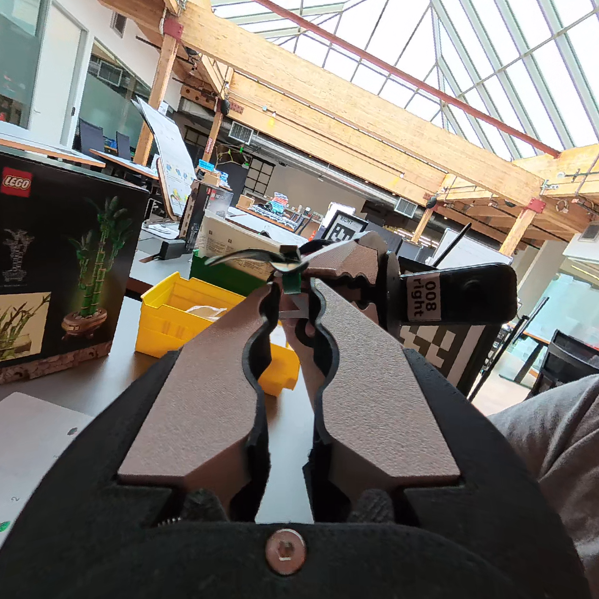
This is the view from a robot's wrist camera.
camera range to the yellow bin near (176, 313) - 55 cm
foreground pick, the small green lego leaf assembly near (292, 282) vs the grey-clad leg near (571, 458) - the small green lego leaf assembly
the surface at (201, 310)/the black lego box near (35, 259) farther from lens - the surface at (201, 310)
